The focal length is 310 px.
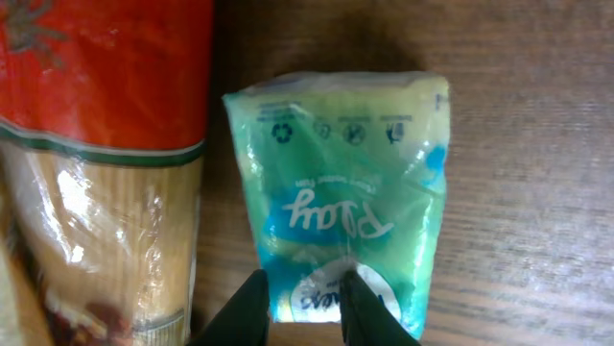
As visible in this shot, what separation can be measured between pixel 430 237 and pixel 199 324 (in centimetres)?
13.2

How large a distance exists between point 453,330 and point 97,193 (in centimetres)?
13.1

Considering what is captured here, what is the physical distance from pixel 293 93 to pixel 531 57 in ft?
0.201

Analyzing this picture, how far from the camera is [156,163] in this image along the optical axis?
8.9 centimetres

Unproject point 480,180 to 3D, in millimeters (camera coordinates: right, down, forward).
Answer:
(53, 3, 93)

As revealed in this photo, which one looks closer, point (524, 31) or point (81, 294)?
point (524, 31)

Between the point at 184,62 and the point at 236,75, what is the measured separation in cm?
2.3

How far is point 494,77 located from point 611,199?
0.047 meters

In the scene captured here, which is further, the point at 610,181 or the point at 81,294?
the point at 81,294

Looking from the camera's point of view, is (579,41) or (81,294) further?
(81,294)

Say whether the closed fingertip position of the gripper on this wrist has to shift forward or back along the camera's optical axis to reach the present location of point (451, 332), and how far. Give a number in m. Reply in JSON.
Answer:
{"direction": "forward", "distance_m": 0.022}

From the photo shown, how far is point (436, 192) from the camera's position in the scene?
7.5cm

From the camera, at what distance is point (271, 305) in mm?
90

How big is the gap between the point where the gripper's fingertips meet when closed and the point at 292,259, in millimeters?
15

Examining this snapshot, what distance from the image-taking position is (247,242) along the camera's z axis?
0.127 metres

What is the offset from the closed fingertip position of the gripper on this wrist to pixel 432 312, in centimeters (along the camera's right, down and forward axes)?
(4.8, 1.8, 2.1)

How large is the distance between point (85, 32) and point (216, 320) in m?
0.069

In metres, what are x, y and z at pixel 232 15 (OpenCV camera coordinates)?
(-0.022, -0.048, 0.094)

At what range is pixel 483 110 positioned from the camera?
0.086 metres

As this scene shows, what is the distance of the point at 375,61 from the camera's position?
0.088 meters

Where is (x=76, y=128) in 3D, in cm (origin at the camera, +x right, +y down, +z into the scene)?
(-5.9, -1.1, 7.9)

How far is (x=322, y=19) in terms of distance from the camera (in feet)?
0.288

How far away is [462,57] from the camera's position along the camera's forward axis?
0.082 metres

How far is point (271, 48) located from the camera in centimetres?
9.5

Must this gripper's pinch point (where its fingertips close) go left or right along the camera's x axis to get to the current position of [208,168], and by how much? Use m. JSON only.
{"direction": "left", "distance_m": 0.036}
